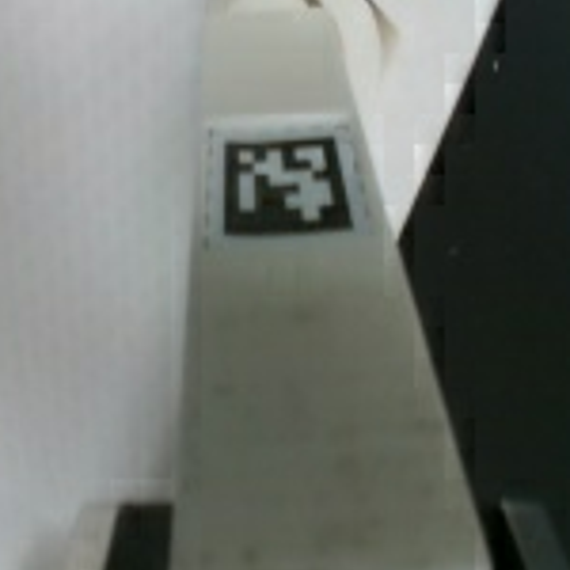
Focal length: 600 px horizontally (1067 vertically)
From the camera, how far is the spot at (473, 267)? 0.214 m.
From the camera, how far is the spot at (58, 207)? 0.184 m.
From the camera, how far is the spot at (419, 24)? 0.158 m.
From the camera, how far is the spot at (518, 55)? 0.195 m.
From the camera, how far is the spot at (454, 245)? 0.211 m.
